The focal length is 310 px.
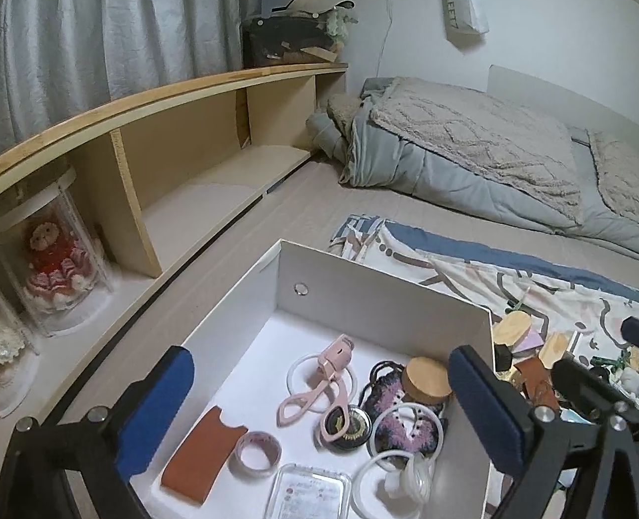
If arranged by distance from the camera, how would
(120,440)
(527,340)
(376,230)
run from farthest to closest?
(376,230), (527,340), (120,440)

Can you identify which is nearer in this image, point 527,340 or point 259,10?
point 527,340

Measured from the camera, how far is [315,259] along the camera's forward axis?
0.35 m

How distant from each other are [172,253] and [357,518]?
1.574 feet

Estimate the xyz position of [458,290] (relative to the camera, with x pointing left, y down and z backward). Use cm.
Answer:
(-23.1, 5.0, -47.0)

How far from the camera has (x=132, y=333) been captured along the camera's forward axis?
1.268ft

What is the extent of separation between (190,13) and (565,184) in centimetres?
116.4

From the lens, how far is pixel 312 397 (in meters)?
0.30

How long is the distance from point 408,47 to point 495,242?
2.647ft

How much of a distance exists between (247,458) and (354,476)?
0.11m

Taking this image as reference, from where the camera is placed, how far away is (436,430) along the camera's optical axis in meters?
0.28

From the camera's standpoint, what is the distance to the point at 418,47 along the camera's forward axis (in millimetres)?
892

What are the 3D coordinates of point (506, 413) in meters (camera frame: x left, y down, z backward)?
(-0.051, 0.042, -0.064)

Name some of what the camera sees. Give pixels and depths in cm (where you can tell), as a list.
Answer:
- brown leather sleeve (201, 456): 22.7 cm
- wooden shelf (201, 155): 79.3 cm
- white open box (385, 292): 33.7 cm
- clear case (308, 500)
- round wooden lid (427, 379): 31.9 cm
- pink eyelash curler (320, 386): 30.7 cm

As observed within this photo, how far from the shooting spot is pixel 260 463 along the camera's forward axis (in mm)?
239

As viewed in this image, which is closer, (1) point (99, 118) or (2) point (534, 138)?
(1) point (99, 118)

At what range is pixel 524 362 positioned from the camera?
1.117 feet

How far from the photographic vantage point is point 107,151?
31.1cm
